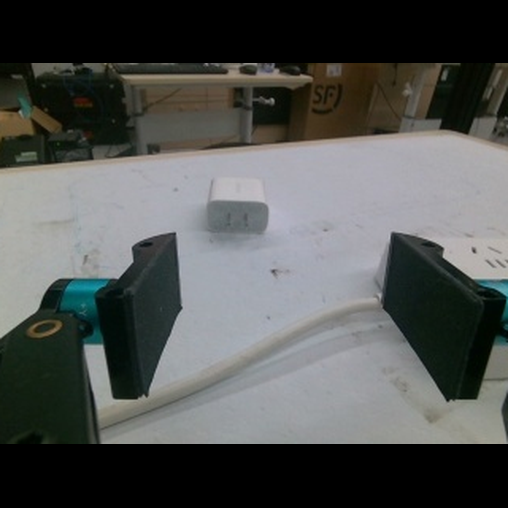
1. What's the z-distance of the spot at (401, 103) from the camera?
240.9 cm.
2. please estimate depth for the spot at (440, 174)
41.7 cm.
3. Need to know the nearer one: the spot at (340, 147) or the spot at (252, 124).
The spot at (340, 147).
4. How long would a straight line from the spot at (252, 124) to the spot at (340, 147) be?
227.3 cm.
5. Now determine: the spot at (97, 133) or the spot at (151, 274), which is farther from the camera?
The spot at (97, 133).
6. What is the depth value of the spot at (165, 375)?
16.0 cm.
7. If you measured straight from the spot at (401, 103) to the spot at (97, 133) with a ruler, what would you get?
216.3 cm.
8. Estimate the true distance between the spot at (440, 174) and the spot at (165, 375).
40.0 cm.
